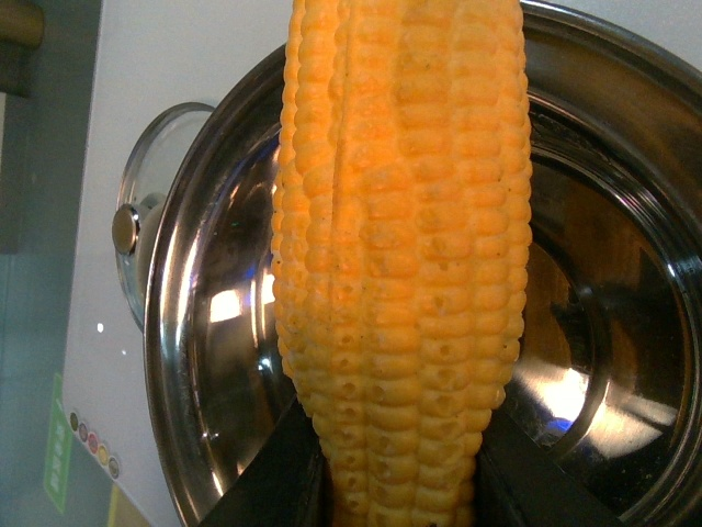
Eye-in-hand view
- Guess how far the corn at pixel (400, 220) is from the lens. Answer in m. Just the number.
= 0.063
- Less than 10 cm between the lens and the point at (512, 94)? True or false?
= true
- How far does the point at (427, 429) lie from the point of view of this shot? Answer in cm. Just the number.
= 6.6
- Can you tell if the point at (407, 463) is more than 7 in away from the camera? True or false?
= false
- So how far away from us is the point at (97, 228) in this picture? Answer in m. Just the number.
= 0.523
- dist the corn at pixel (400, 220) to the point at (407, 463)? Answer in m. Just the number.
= 0.038
